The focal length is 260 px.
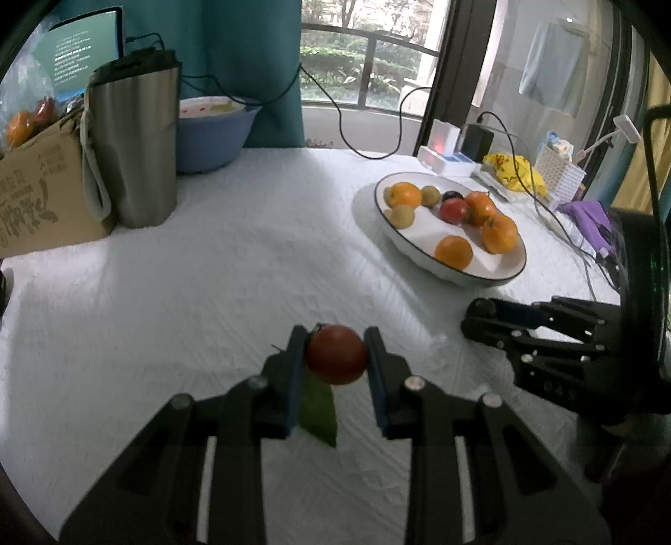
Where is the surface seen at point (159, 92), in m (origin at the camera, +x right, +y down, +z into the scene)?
(-0.131, -0.134, 0.123)

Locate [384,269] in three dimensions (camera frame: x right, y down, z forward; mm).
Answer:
(41, -1, 210)

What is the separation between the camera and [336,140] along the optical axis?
5.461 feet

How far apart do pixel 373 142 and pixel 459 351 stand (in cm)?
189.6

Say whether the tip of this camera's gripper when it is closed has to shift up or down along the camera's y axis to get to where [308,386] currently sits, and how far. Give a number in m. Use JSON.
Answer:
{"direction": "down", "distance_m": 0.031}

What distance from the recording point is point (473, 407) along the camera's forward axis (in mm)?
66

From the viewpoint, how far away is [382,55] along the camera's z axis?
135.8 centimetres

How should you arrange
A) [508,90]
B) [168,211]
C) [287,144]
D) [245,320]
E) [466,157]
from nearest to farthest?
[245,320] → [168,211] → [287,144] → [466,157] → [508,90]

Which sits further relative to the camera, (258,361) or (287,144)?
(287,144)

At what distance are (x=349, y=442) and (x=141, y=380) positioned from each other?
0.420 feet

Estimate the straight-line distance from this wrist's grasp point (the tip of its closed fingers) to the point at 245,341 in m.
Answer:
0.059

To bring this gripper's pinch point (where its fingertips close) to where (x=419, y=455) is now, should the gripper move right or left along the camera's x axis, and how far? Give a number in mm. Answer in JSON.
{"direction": "right", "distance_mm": 22}

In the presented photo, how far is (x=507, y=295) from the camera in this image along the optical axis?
8.28 inches

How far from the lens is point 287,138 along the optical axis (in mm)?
347

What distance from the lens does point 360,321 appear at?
0.173 meters

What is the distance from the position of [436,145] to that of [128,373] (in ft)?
1.626

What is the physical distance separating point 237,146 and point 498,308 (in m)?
0.333

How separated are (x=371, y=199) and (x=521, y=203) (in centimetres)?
31.2

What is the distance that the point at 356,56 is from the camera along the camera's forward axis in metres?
1.361

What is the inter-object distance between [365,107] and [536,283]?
1880 millimetres

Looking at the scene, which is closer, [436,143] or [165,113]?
[165,113]

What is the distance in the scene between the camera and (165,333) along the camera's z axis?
0.139m

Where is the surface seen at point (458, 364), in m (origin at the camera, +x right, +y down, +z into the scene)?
(0.087, 0.066, 0.158)

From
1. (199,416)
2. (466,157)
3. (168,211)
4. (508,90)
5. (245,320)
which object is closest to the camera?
(199,416)

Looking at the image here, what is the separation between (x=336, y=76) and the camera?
1468 millimetres

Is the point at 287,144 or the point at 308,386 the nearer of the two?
the point at 308,386

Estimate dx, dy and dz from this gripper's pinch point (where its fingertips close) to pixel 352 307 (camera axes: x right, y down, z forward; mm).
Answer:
(13, -9, 49)
